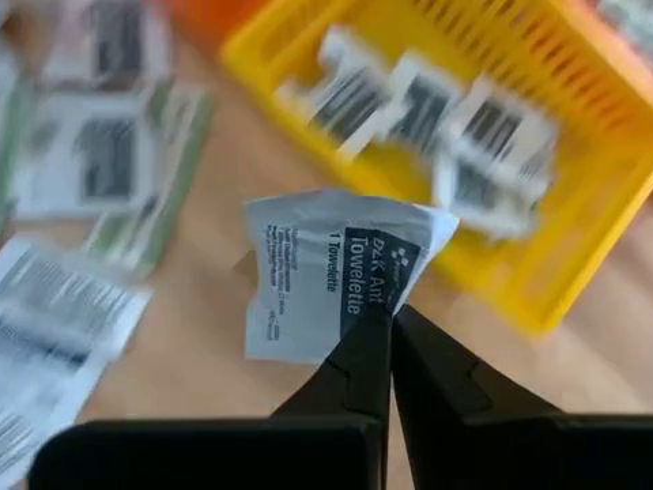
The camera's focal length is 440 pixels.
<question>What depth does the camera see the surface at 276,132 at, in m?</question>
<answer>0.204</answer>
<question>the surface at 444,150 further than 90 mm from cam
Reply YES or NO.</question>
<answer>YES</answer>
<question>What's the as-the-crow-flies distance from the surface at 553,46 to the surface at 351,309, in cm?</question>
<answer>15.0</answer>
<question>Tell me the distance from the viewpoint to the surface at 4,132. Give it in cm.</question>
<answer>18.5</answer>
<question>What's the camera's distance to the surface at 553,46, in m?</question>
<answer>0.180</answer>
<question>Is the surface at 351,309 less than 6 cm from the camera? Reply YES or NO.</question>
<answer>NO</answer>
